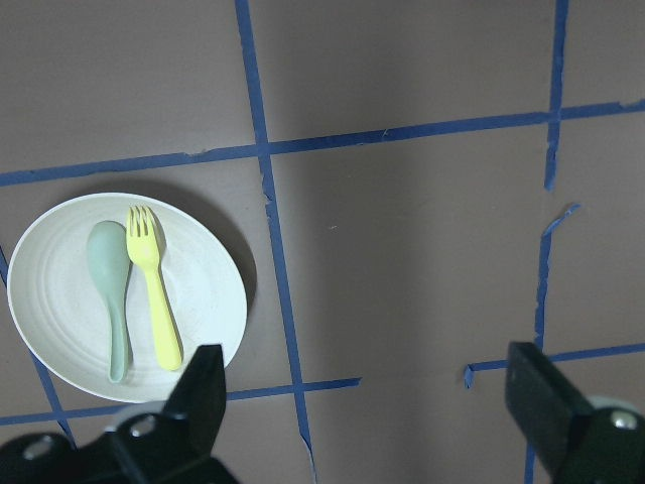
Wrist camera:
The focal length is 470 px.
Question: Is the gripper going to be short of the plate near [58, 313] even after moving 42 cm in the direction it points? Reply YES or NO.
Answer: NO

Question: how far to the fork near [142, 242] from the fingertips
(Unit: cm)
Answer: 28.5 cm

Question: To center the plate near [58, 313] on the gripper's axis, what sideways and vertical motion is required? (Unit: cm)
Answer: Left by 26.2 cm, down by 8.1 cm

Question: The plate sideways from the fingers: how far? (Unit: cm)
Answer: Left by 26.2 cm

